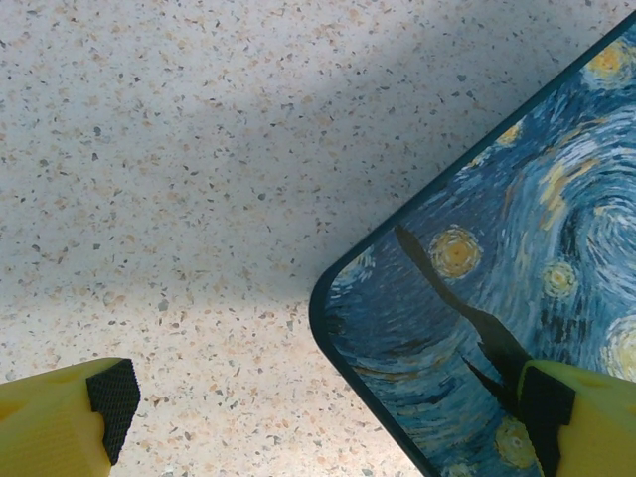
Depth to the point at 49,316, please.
Around 16.2 cm
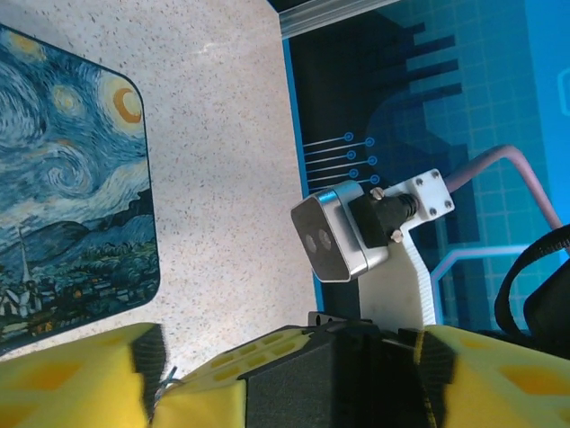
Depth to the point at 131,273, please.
Around 18.4 cm
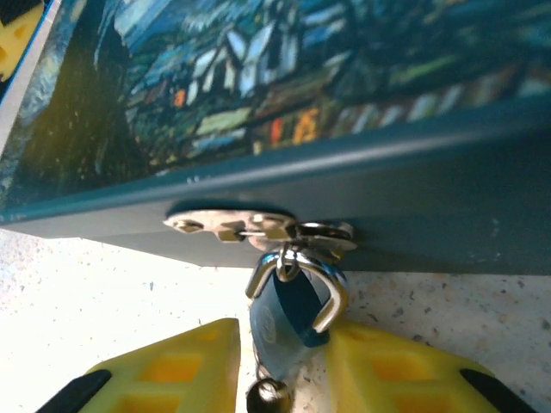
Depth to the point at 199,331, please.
Around 8.1 cm
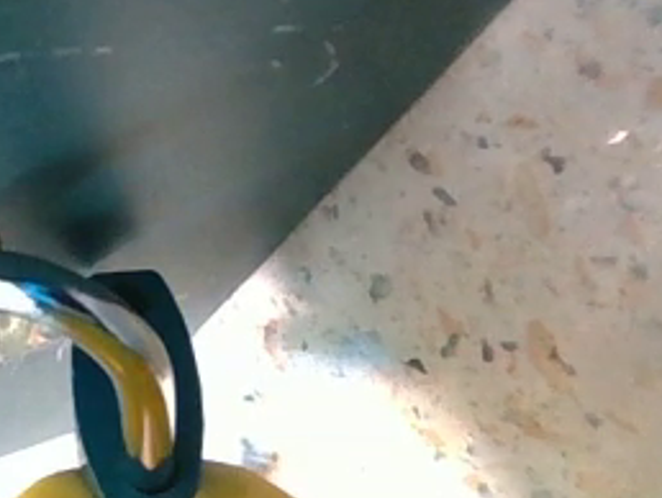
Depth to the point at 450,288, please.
Around 9.5 cm
